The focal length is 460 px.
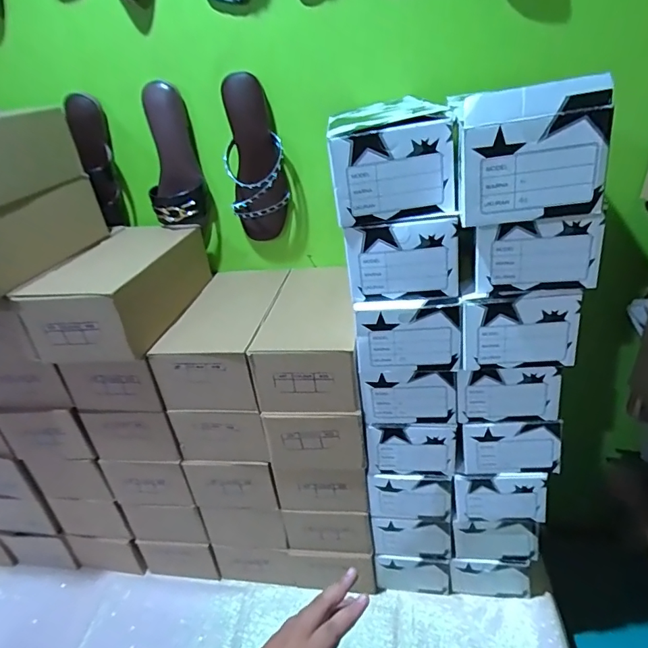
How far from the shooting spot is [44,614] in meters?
0.831

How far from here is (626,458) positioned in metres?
0.882

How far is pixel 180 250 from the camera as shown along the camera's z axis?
67.7cm

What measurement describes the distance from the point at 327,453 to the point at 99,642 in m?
0.545

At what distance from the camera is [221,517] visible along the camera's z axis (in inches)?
30.04

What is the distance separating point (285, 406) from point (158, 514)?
0.364 m

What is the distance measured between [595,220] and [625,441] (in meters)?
0.621

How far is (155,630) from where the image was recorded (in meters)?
0.788

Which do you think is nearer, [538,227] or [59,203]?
[538,227]

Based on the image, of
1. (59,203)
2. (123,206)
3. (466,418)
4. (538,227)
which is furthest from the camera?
(123,206)

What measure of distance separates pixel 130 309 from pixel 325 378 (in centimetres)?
25.9

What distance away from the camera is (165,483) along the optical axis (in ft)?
2.412

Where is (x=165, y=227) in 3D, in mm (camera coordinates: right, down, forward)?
(-267, -161, 767)

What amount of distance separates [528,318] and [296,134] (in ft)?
1.465

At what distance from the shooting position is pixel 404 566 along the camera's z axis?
0.755m

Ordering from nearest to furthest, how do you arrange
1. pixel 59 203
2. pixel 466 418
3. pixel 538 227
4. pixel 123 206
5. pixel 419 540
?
pixel 538 227 < pixel 466 418 < pixel 59 203 < pixel 419 540 < pixel 123 206

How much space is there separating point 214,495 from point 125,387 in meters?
0.231

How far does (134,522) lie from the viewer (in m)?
0.807

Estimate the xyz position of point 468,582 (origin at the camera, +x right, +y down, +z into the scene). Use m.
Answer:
(0.241, 0.433, 0.766)

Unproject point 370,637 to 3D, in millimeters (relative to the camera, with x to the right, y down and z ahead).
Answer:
(73, 498, 727)

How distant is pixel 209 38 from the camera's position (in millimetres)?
654

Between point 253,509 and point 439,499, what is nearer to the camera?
point 439,499

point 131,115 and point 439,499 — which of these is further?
point 131,115
